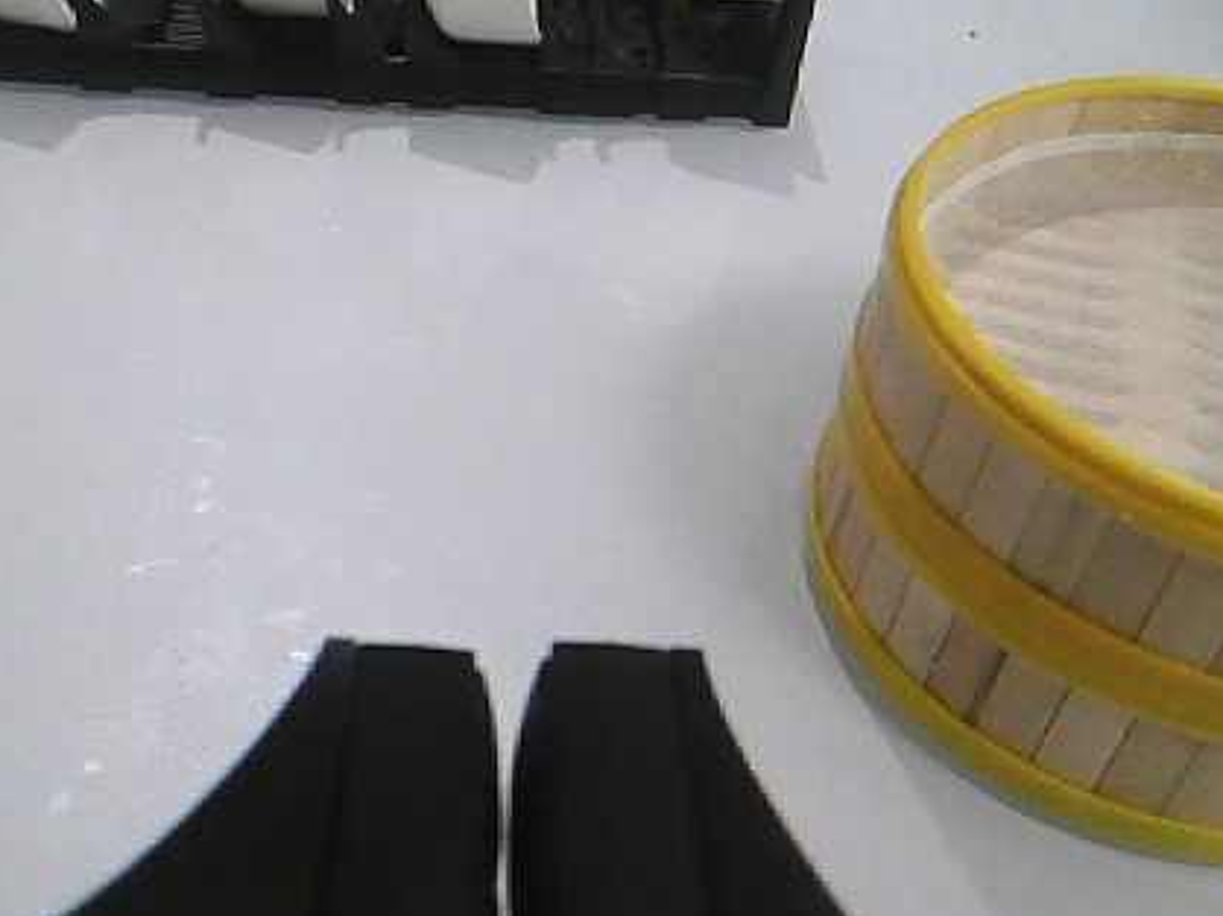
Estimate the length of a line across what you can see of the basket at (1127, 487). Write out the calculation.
Real size ≈ 23.0 cm
Edge pixels: (1126, 80), (1126, 841)
Size in the image = 841 - 80 = 761 px
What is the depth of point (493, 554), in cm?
48.4
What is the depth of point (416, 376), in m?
0.55
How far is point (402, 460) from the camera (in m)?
0.51
